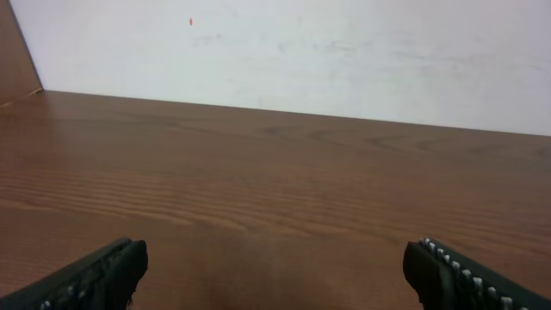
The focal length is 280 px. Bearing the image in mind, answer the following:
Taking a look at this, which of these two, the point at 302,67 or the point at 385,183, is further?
the point at 302,67

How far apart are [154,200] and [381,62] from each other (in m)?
0.481

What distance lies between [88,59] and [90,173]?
334mm

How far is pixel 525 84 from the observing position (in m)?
0.563

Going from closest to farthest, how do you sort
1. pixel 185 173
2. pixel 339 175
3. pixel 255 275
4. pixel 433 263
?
pixel 433 263, pixel 255 275, pixel 185 173, pixel 339 175

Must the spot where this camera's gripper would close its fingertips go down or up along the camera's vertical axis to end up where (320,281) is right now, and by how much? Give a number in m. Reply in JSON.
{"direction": "down", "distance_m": 0.089}

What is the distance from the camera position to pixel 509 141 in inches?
22.51

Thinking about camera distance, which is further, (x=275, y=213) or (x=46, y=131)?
(x=46, y=131)

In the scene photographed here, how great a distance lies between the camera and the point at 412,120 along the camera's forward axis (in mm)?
615

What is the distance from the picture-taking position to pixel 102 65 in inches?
23.27

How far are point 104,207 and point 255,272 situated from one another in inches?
7.97

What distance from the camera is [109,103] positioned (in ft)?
1.920

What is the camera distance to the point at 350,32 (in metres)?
0.531

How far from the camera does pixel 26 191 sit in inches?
13.67

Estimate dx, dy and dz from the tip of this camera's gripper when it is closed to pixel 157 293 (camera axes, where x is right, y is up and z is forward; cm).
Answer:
(-10.8, -9.1, 15.5)

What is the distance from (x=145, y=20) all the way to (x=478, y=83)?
0.679m

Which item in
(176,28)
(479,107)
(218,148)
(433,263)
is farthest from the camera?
(479,107)

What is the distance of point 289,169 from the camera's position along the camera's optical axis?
0.432 meters

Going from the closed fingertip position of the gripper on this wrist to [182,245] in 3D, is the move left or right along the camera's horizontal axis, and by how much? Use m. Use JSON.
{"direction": "left", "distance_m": 0.099}

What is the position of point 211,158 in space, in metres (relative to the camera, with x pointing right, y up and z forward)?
(-0.104, -0.006, 0.440)

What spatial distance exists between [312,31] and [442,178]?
348 millimetres

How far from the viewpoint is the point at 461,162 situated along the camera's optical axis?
48.6 cm

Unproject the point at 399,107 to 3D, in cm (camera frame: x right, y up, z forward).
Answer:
(26.2, 10.3, 60.2)

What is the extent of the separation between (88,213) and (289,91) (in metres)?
0.421

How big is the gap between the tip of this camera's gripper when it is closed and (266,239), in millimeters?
225

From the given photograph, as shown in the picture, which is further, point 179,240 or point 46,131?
point 46,131

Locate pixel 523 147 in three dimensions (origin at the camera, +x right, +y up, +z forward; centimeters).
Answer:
(49.2, 1.5, 55.4)
